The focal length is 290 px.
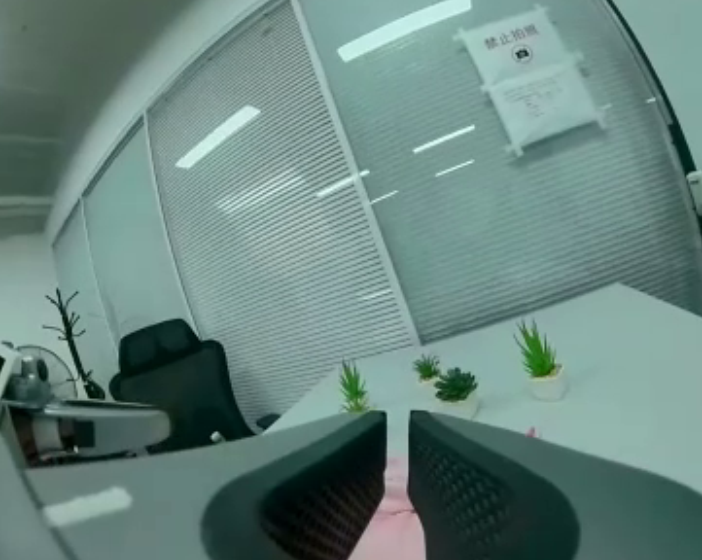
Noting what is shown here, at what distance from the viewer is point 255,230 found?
1.237 m

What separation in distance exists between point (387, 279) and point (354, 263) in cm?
13.6

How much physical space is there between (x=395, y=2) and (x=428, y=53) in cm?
28.6

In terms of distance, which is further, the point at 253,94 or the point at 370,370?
the point at 253,94

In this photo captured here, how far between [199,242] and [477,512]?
61.54 inches

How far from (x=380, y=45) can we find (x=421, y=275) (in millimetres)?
870

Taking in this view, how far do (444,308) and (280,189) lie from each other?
779 mm

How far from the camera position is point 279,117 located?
1117mm

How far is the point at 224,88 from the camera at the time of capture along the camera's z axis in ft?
4.022

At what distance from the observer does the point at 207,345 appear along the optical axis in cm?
130.4

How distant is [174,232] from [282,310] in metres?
0.787

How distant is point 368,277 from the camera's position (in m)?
1.061

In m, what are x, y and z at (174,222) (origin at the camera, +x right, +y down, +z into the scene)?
(-0.939, -0.293, 1.465)

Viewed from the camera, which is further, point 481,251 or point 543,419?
point 481,251

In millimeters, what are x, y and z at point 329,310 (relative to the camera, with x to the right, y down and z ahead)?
(-84, 117, 1146)

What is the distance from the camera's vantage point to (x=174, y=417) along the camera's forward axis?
112.8cm

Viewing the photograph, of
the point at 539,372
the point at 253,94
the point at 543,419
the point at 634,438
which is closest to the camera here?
the point at 634,438

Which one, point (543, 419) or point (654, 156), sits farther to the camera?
point (654, 156)

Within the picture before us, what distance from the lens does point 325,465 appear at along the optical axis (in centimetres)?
7.6

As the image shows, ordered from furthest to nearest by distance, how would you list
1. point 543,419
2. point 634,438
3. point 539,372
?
point 539,372
point 543,419
point 634,438

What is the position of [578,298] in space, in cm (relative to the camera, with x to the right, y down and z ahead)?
(66.0, 5.9, 70.5)

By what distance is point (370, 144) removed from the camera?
3.253 ft

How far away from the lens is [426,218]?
0.950m
